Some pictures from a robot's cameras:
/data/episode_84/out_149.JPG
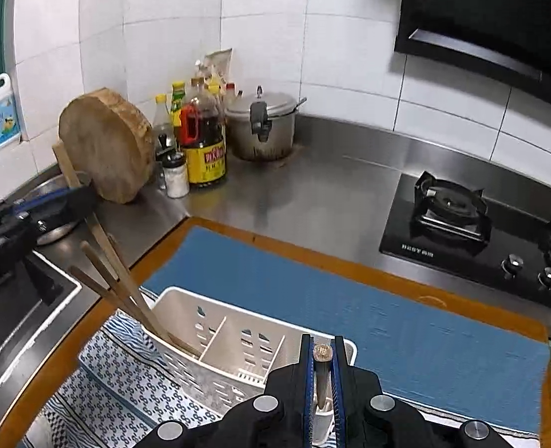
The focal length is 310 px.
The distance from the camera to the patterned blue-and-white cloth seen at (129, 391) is 33.2 cm.
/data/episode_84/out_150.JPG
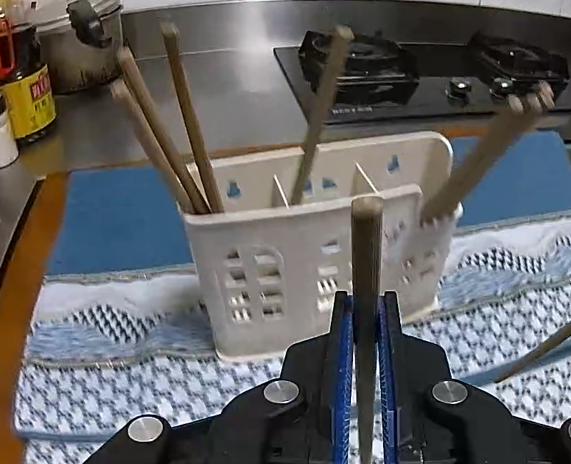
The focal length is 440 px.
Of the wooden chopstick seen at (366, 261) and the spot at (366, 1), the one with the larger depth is the spot at (366, 1).
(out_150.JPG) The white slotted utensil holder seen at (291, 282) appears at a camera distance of 29.2 cm.
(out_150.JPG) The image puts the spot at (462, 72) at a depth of 89.7 cm.
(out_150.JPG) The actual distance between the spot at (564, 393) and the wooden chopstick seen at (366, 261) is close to 29.8 cm.
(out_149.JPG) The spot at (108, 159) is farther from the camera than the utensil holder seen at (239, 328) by 40.2 cm.
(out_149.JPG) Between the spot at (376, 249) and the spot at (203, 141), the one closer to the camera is the spot at (376, 249).
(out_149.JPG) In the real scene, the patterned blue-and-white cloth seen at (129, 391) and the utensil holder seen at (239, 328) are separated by 20.4 cm, point to point.
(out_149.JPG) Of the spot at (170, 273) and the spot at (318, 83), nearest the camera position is the spot at (170, 273).
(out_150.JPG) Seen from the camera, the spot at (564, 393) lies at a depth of 28.5 cm.
